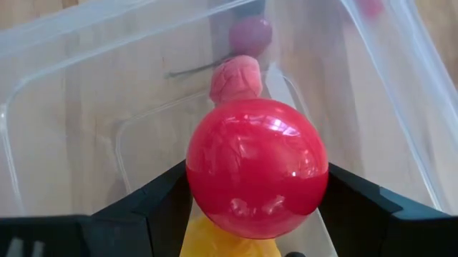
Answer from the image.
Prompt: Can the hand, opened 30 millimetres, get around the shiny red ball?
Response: no

